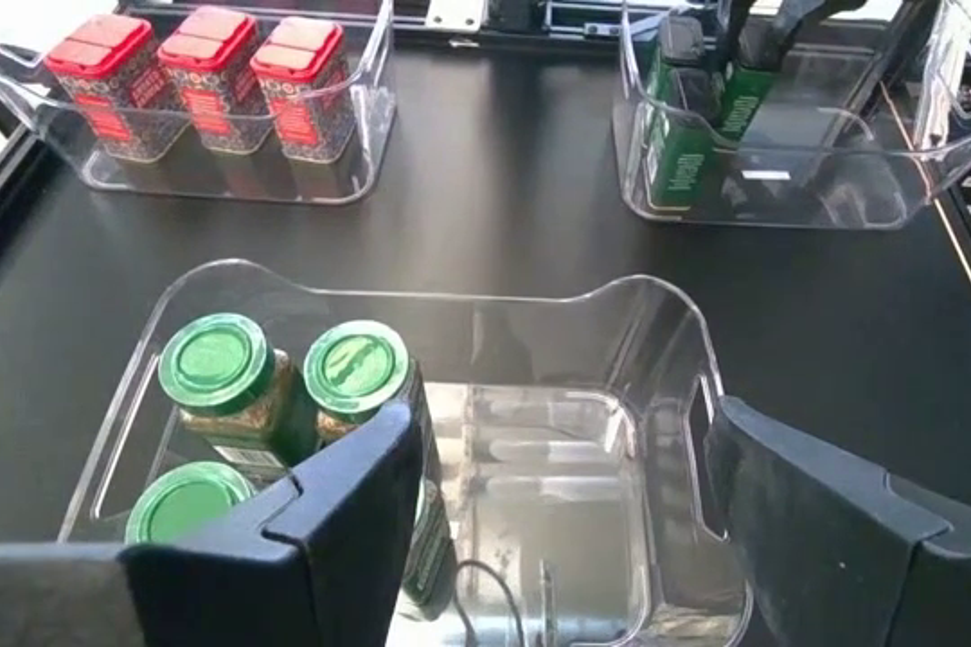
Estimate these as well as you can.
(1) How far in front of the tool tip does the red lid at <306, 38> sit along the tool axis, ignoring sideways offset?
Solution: about 0.365 meters
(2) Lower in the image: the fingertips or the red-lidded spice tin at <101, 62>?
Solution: the fingertips
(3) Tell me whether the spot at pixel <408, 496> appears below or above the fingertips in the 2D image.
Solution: below
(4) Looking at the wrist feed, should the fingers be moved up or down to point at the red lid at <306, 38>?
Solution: up
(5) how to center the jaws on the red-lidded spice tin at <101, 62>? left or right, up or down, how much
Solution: left 0.288 meters; up 0.093 meters
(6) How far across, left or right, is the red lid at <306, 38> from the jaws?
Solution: left 0.157 meters
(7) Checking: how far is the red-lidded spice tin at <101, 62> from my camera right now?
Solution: about 0.391 meters
